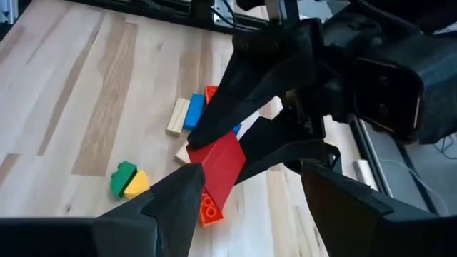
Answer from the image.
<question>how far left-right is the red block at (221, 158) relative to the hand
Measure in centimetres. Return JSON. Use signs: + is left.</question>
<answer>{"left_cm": 1.7}</answer>
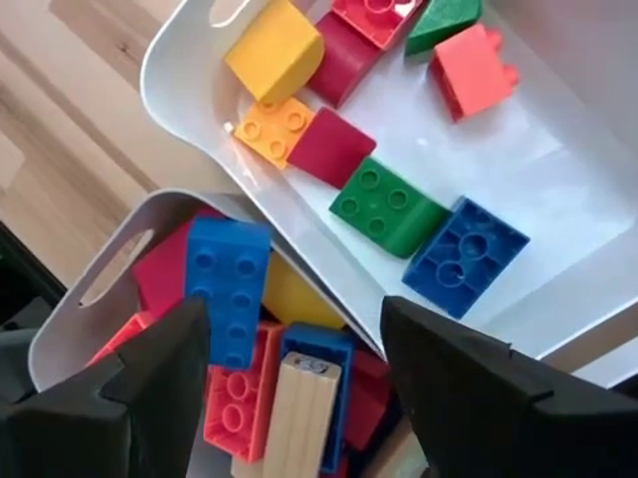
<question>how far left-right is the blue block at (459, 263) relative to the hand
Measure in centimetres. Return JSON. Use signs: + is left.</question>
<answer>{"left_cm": -7.9}</answer>
